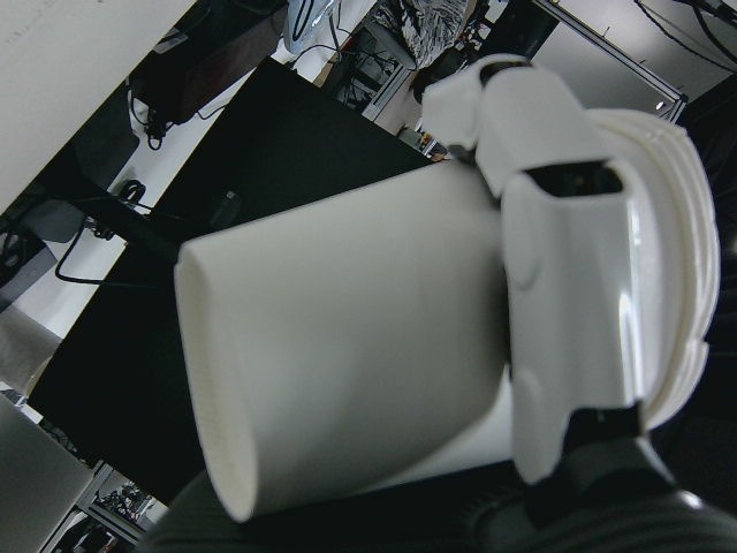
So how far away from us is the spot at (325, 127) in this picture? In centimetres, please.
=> 66.3 centimetres.
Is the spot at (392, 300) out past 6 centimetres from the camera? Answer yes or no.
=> Yes.
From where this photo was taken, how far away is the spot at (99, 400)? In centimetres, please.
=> 64.7 centimetres.
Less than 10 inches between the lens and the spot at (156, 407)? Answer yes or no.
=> No.
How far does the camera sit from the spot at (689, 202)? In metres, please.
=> 0.113 metres.
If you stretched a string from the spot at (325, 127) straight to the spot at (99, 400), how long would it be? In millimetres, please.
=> 433 millimetres.
